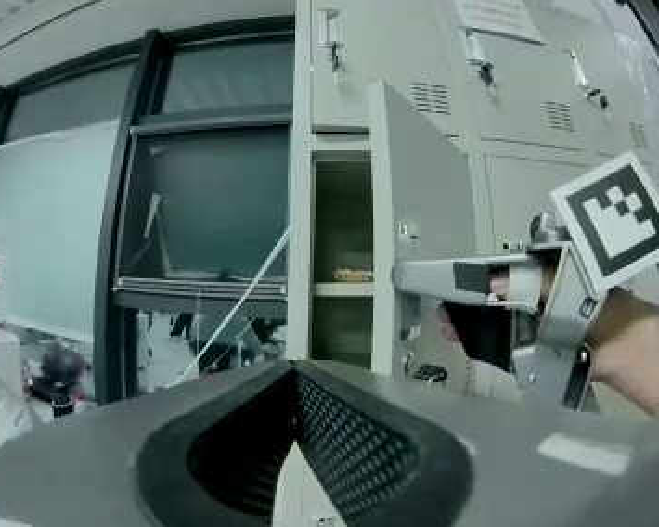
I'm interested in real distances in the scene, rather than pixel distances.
Q: Judging from the image, how far is point (431, 307) from point (385, 255)?
A: Looks like 89 mm.
Q: Point (205, 264) nearer to the lens than point (381, 0)?
A: no
Q: Based on this photo, what's the distance between point (381, 0) and point (528, 381)?
A: It comes to 665 mm.
Q: Next, the distance between point (453, 13) and point (205, 264).
A: Around 1338 mm, point to point.
Q: Could you check which is nearer to the camera, point (528, 381) or point (453, 13)?
A: It's point (528, 381).
Q: Camera-wise, point (431, 307) or point (385, 255), which is closer?
A: Point (385, 255), by the look of it.
